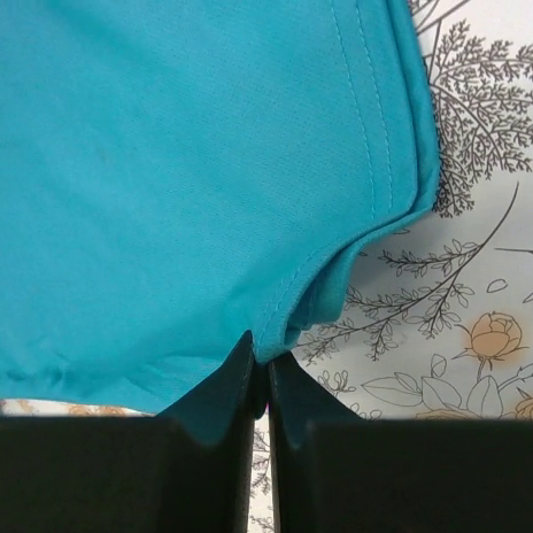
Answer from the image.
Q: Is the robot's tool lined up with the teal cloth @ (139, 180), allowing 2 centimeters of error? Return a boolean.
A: false
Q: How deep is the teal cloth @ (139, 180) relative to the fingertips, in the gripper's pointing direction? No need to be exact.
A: 9 centimeters
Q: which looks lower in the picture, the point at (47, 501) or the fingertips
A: the point at (47, 501)
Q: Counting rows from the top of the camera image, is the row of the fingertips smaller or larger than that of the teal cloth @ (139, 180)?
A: larger
